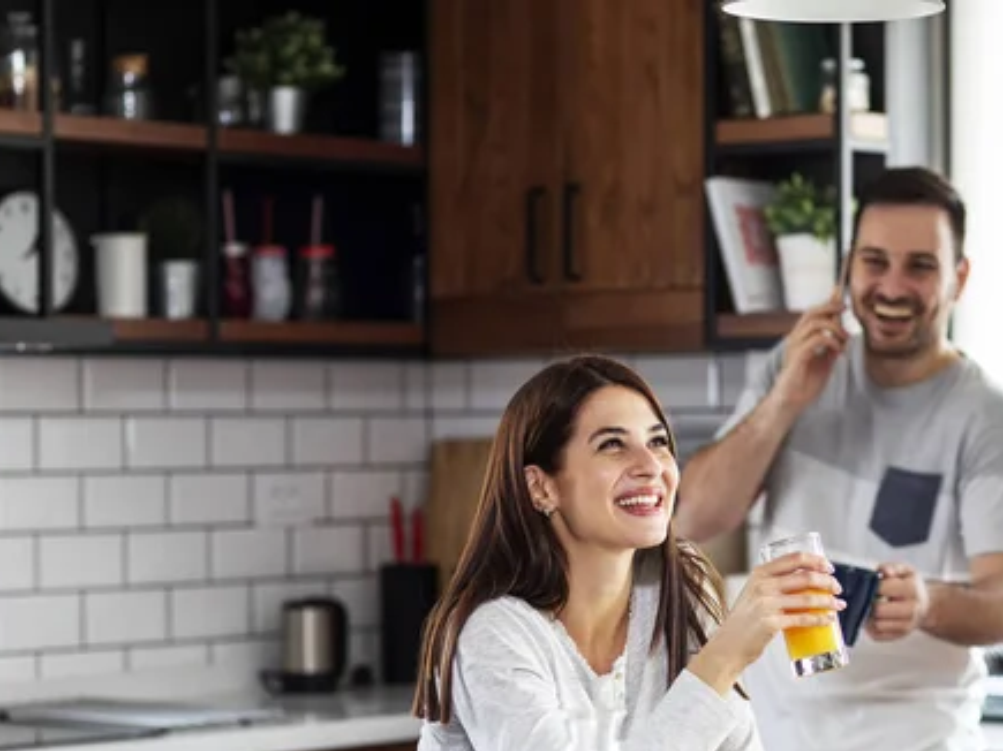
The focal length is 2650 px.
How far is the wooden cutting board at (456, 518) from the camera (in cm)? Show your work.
Endpoints: (460, 437), (446, 584)
Physical size ≈ 32.3 cm
Size in pixels = sqrt((460 - 446)^2 + (584 - 437)^2) = 148 px
Depth = focal length * physical size / size in pixels = 2650 * 32.3 / 148 = 578.3 cm
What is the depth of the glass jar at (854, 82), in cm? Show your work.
Endpoints: (831, 57), (831, 114)
Physical size ≈ 10.7 cm
Size in pixels = 114 - 57 = 57 px
Depth = focal length * physical size / size in pixels = 2650 * 10.7 / 57 = 497.5 cm
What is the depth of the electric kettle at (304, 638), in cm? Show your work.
Endpoints: (304, 597), (304, 692)
Physical size ≈ 19.8 cm
Size in pixels = 692 - 597 = 95 px
Depth = focal length * physical size / size in pixels = 2650 * 19.8 / 95 = 552.3 cm
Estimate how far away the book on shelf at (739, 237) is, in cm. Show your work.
Endpoints: (738, 178), (750, 313)
Physical size ≈ 26.1 cm
Size in pixels = sqrt((750 - 738)^2 + (313 - 178)^2) = 136 px
Depth = focal length * physical size / size in pixels = 2650 * 26.1 / 136 = 508.6 cm
